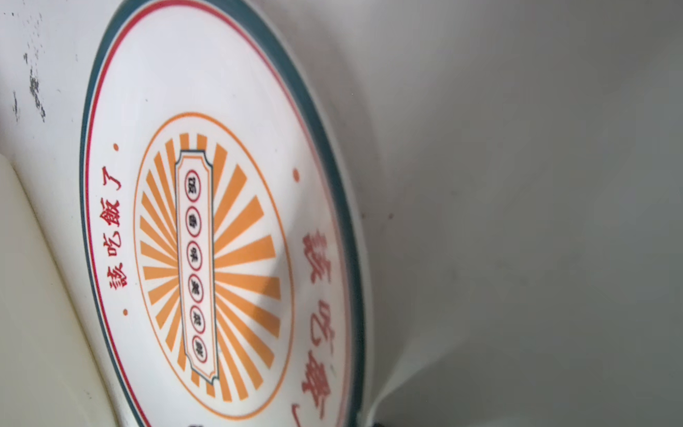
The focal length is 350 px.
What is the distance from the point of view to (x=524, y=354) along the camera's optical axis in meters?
0.072

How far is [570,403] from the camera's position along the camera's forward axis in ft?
0.226

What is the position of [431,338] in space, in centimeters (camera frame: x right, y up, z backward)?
(2.0, -2.7, -8.2)

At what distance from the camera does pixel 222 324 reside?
124 millimetres

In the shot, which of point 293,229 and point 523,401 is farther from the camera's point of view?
point 293,229

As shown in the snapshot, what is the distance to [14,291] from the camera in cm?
23.1

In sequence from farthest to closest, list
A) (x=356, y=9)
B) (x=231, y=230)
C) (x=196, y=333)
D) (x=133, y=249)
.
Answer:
(x=133, y=249) → (x=196, y=333) → (x=231, y=230) → (x=356, y=9)

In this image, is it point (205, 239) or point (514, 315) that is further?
point (205, 239)

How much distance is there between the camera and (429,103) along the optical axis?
7.8 centimetres

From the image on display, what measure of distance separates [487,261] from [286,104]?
0.055 meters

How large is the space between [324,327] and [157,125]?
0.105 meters

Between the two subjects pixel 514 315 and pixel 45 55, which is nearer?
pixel 514 315

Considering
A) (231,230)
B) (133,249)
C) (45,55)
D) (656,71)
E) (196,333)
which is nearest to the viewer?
(656,71)

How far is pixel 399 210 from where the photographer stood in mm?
84

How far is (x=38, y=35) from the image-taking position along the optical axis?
0.795ft

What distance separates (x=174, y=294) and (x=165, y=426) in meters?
0.071

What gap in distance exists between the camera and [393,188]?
0.085 meters

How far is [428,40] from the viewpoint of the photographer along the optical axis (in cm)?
7.7

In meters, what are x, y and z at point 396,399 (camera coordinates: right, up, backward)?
(0.014, -0.044, -0.089)

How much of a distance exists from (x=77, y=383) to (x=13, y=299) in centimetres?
8.1

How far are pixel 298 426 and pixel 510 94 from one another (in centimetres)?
9.4

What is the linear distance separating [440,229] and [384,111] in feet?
0.091

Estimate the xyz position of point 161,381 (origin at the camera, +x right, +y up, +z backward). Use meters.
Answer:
(-0.093, -0.082, -0.164)
